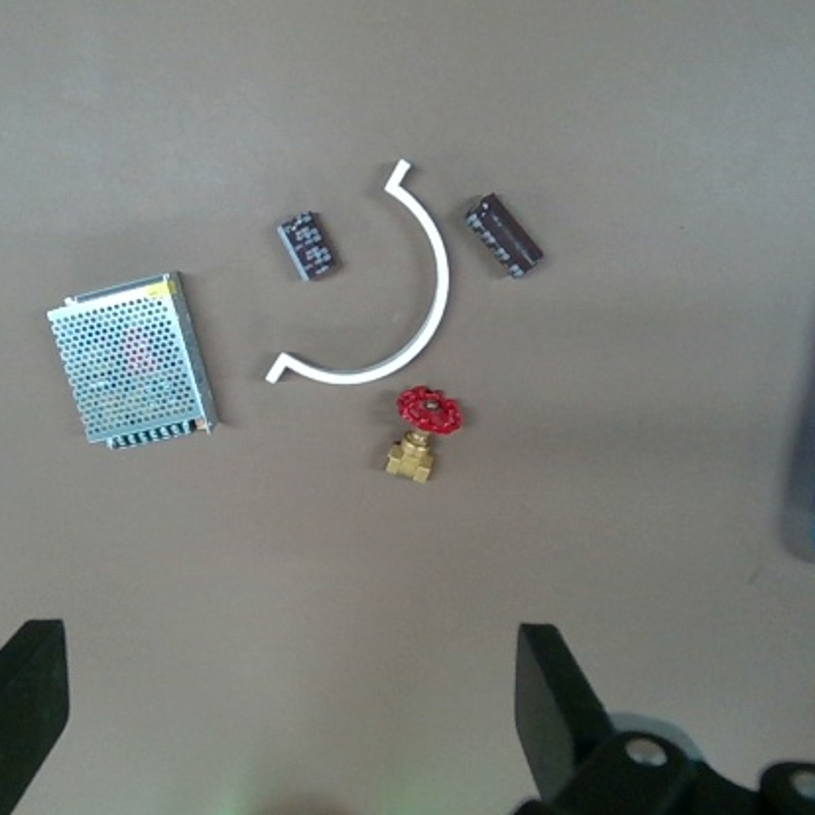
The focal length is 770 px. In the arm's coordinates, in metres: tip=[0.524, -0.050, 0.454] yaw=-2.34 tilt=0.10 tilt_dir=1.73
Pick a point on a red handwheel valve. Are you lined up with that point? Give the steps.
Red handwheel valve: pixel (426, 408)
Where the gripper would land: (360, 358)
Error right in the image ≈ 0.051 m
Error up in the image ≈ -0.034 m
Image right, in the arm's axes = (cos(yaw), sin(yaw)) = (cos(-2.34), sin(-2.34)) = (-0.696, -0.718)
Image up, in the arm's axes = (-sin(yaw), cos(yaw)) = (0.718, -0.696)
Move = error right × image right + error up × image up = 0.051 × (-0.696, -0.718) + (-0.034) × (0.718, -0.696) = (-0.060, -0.013) m
Goal = tip + move = (0.524, -0.050) + (-0.060, -0.013) = (0.464, -0.063) m
Distance to move = √((-0.060)² + (-0.013)²) = 0.061 m
Lined up (within 0.02 m)? 0.061 ≥ 0.02, so no
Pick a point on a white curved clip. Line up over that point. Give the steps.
White curved clip: pixel (375, 373)
Where the gripper would land: (360, 358)
Error right in the image ≈ 0.012 m
Error up in the image ≈ -0.008 m
Image right, in the arm's axes = (cos(yaw), sin(yaw)) = (cos(-2.34), sin(-2.34)) = (-0.696, -0.718)
Image up, in the arm's axes = (-sin(yaw), cos(yaw)) = (0.718, -0.696)
Move = error right × image right + error up × image up = 0.012 × (-0.696, -0.718) + (-0.008) × (0.718, -0.696) = (-0.014, -0.003) m
Goal = tip + move = (0.524, -0.050) + (-0.014, -0.003) = (0.510, -0.053) m
Distance to move = √((-0.014)² + (-0.003)²) = 0.014 m
Already lined up (within 0.02 m)? 0.014 < 0.02, so yes
